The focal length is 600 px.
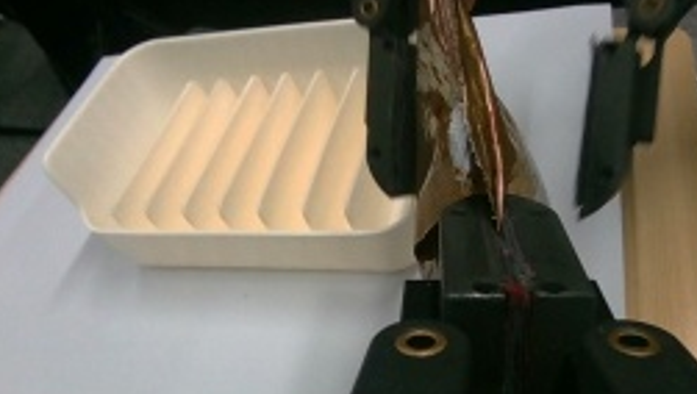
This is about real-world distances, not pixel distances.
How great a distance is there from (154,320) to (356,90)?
198mm

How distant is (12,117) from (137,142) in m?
1.84

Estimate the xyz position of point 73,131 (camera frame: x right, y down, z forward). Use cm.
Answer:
(-17.2, -4.0, 41.3)

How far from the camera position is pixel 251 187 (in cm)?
37.2

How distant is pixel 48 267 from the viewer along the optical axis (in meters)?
0.47

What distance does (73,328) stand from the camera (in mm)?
423

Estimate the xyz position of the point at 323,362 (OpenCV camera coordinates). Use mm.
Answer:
(-13, 94, 342)

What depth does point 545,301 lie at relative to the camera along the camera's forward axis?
76 mm

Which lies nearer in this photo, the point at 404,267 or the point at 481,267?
the point at 481,267

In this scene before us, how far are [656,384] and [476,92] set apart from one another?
2.56 inches

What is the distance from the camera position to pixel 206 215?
37.7 cm

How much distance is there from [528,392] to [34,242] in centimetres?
49.4

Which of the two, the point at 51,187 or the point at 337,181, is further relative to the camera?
the point at 51,187

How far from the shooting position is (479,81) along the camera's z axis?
111mm

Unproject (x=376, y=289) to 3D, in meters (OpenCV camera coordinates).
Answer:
(0.018, 0.056, 0.363)

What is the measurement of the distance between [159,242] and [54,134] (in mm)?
271

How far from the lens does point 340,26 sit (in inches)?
15.72

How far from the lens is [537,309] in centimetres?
7.7

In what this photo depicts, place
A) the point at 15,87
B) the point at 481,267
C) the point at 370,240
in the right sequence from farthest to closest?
1. the point at 15,87
2. the point at 370,240
3. the point at 481,267

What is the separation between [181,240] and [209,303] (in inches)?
1.87

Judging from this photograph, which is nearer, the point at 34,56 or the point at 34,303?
the point at 34,303

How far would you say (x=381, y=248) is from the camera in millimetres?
340

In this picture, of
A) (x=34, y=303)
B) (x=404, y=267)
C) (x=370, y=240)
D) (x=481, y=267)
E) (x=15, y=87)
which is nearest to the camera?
(x=481, y=267)
